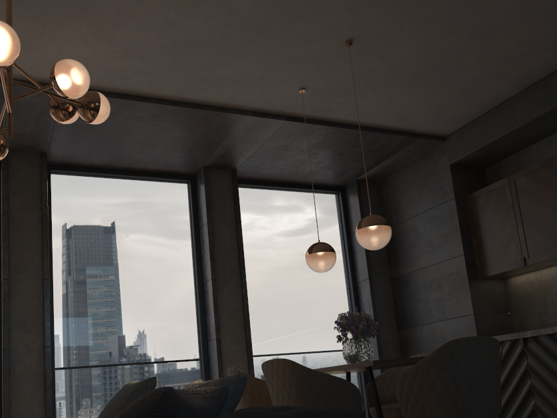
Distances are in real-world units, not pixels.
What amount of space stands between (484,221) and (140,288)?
3.47m

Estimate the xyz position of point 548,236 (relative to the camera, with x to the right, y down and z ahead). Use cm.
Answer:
(236, 24, 518)

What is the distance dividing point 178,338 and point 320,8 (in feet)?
11.2

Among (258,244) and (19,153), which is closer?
(19,153)

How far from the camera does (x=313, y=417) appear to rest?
1711mm

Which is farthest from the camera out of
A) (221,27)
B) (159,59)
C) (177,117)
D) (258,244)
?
(258,244)

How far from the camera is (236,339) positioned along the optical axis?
5774 mm

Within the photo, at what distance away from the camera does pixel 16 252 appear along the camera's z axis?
5.11 meters

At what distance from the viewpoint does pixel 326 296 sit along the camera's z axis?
6711 millimetres

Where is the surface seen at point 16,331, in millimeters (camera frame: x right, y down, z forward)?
(-2243, 1043, 4908)

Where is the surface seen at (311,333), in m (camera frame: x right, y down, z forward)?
(0.37, 1.40, 6.47)

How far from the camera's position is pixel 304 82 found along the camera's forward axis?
4865mm

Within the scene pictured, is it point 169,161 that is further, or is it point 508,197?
point 169,161

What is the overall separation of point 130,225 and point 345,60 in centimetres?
272

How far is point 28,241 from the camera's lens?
5193mm

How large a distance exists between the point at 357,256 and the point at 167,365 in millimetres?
2586

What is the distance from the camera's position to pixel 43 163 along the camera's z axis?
17.9ft

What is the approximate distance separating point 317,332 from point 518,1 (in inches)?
150

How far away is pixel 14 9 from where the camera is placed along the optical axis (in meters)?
3.68

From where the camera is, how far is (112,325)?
5.54 m

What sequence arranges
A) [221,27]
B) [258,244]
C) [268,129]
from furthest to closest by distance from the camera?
[258,244]
[268,129]
[221,27]

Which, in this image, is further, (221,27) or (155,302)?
(155,302)

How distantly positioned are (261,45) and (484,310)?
3363 millimetres
